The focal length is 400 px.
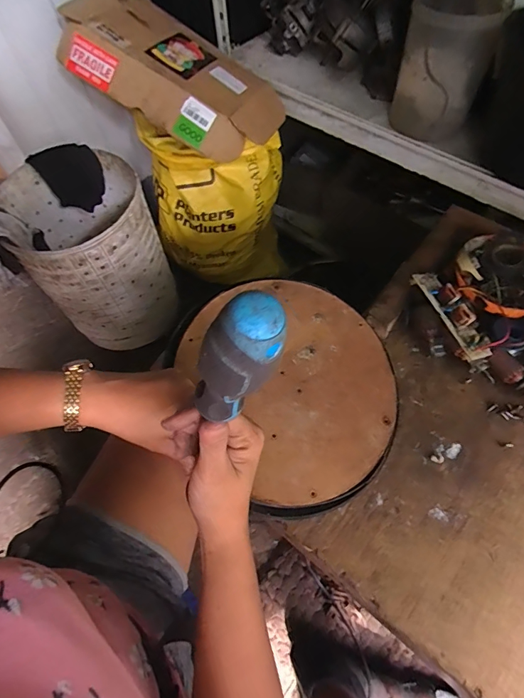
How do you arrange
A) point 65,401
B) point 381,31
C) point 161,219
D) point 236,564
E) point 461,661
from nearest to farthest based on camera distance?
point 236,564 → point 65,401 → point 461,661 → point 381,31 → point 161,219

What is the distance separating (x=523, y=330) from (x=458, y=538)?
297mm

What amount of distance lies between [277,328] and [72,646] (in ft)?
0.775

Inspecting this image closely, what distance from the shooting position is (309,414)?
0.469 m

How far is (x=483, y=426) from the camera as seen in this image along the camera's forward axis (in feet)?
1.749

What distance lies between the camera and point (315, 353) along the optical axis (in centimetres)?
49.8

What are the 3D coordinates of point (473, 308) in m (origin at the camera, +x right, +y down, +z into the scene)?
(0.315, -0.061, 0.589)

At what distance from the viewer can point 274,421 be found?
45.7 cm

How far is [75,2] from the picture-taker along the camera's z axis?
0.639 meters

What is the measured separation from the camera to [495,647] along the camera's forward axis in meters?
0.422

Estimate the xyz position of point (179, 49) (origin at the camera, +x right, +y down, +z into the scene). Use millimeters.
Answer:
(-142, -519, 688)

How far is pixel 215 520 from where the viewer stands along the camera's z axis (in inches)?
12.13

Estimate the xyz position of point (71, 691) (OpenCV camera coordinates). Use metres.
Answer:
(-0.104, 0.187, 0.224)

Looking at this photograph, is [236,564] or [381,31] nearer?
[236,564]

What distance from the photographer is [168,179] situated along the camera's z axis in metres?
0.843

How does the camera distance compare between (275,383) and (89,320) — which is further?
(89,320)

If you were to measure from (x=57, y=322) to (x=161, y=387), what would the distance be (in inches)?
30.27

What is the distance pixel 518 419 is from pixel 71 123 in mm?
957

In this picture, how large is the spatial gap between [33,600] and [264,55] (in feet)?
3.207

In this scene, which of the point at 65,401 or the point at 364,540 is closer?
the point at 65,401

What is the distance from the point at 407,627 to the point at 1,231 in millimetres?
787

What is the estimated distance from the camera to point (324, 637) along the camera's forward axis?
0.688 m

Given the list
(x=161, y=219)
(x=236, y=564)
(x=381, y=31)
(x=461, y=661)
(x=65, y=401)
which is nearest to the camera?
(x=236, y=564)
